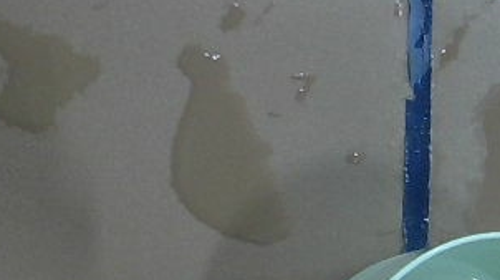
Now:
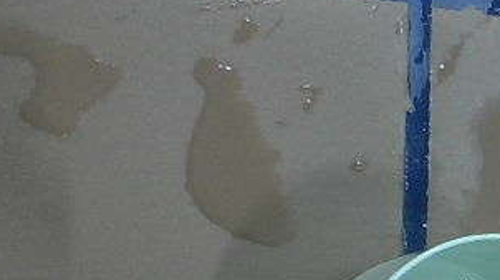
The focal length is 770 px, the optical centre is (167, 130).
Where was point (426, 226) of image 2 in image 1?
[427, 220]
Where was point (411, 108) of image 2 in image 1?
[411, 96]
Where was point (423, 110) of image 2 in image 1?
[423, 97]
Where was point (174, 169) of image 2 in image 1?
[159, 166]
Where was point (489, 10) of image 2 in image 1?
out of view
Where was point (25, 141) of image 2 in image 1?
out of view
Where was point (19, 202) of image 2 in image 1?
out of view
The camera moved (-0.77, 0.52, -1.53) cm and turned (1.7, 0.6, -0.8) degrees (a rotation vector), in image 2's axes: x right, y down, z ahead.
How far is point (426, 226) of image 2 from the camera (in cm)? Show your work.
Match in image 1: (427, 220)
Lens distortion: small
With the camera's turn undone = (427, 220) rotated by (-1.7, -0.6, 0.8) degrees = (418, 246)
Shift in y = 246 - 226 = 20 px
Pixels from centre = 246 - 130 = 116 px
Depth = (focal length · move down - pixels from centre · move ahead) / shift = (770 · 0.52 - 116 · (-1.53)) / 20 = (400.4 - (-177.48)) / 20 = 577.88 / 20 = 28.9 cm
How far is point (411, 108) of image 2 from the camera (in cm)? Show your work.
Match in image 1: (411, 96)
Lens distortion: small
With the camera's turn undone = (411, 96) rotated by (-1.7, -0.6, 0.8) degrees = (402, 122)
Shift in y = 122 - 108 = 14 px
Pixels from centre = 122 - 130 = -8 px
Depth = (focal length · move down - pixels from centre · move ahead) / shift = (770 · 0.52 - (-8) · (-1.53)) / 14 = (400.4 - 12.24) / 14 = 388.16 / 14 = 27.7 cm
